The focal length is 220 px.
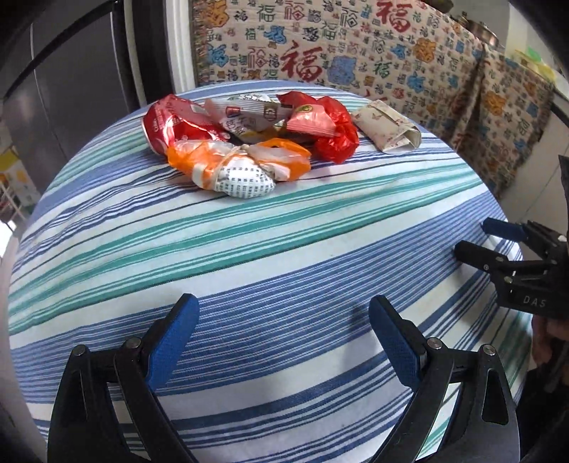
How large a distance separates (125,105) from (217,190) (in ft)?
2.385

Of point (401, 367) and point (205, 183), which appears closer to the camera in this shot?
point (401, 367)

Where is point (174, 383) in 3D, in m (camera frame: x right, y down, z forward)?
(-0.066, 0.090, 0.099)

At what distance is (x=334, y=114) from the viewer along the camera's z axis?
0.192 m

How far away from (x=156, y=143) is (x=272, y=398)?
23.8 cm

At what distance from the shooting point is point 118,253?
0.146m

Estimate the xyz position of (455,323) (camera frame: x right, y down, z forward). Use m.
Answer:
(0.147, 0.075, 0.132)

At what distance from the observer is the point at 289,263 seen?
15.5 cm

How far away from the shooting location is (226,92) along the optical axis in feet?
1.190

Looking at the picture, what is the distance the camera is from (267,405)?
0.098 m

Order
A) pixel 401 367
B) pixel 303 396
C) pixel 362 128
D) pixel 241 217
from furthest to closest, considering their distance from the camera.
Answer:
pixel 362 128
pixel 241 217
pixel 303 396
pixel 401 367

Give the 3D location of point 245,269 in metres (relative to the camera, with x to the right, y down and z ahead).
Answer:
(-0.025, 0.024, 0.149)

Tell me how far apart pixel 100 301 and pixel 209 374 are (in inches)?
4.06

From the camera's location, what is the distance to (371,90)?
0.591 m

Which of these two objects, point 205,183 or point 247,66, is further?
point 247,66

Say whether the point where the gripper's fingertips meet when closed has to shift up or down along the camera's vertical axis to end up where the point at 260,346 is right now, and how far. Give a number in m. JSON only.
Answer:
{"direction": "down", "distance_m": 0.032}

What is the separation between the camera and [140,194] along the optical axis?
7.26 inches

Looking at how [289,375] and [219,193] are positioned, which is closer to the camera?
[289,375]

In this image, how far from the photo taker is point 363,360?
117 mm

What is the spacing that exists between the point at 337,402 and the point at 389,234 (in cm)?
14.2

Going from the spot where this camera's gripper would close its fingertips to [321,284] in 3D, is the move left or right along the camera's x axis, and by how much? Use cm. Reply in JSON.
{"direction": "right", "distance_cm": 2.7}

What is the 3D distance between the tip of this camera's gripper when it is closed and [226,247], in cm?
5.5

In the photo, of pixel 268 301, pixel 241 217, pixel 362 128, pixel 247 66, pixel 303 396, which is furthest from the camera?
pixel 247 66

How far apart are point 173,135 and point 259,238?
0.138 meters

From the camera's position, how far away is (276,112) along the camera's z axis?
18.6 cm

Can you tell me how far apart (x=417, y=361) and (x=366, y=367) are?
0.063m

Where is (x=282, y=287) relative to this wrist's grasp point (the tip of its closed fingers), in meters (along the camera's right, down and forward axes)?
(0.000, 0.000, 0.013)
